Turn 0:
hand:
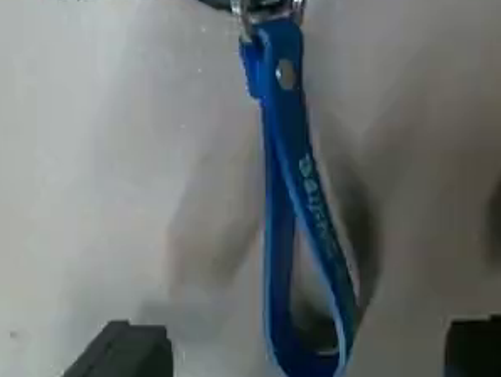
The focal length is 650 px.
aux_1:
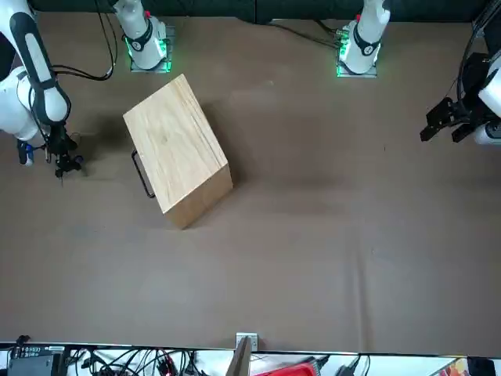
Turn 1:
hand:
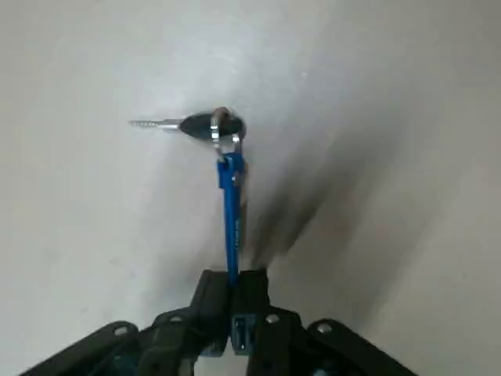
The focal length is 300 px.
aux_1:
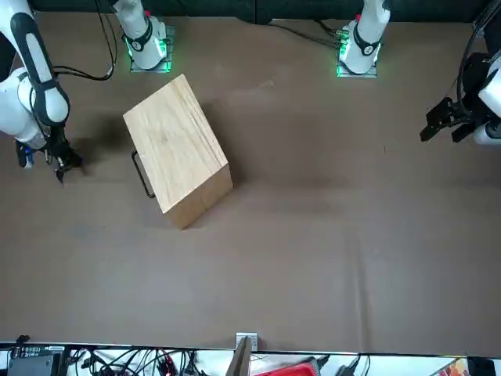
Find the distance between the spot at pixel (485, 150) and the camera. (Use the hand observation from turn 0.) approx. 0.166 metres
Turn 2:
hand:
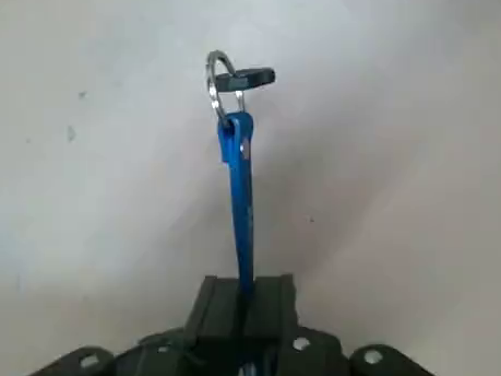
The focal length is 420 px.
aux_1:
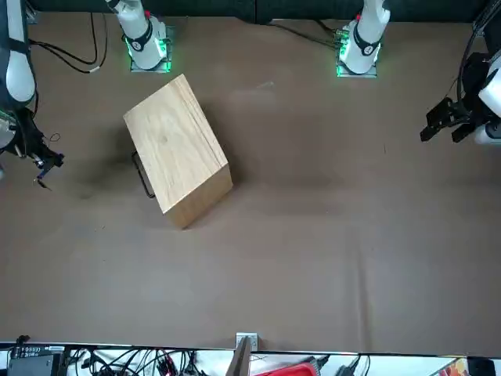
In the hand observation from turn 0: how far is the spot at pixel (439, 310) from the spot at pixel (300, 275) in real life approx. 0.040 metres
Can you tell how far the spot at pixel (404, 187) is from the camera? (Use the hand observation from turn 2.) approx. 0.365 metres
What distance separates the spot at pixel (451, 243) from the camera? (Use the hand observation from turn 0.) approx. 0.174 metres
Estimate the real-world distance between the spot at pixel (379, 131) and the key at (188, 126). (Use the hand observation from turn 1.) approx. 0.109 metres
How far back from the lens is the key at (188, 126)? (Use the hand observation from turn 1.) approx. 0.163 metres
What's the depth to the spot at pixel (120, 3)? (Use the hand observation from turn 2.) approx. 0.331 metres
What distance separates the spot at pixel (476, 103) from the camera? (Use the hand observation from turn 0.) approx. 0.162 metres
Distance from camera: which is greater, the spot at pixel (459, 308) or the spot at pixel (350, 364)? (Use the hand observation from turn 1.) the spot at pixel (459, 308)
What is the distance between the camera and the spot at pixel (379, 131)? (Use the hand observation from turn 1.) approx. 0.176 metres
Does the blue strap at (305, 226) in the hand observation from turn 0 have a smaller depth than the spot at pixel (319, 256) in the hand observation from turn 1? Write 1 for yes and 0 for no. 1
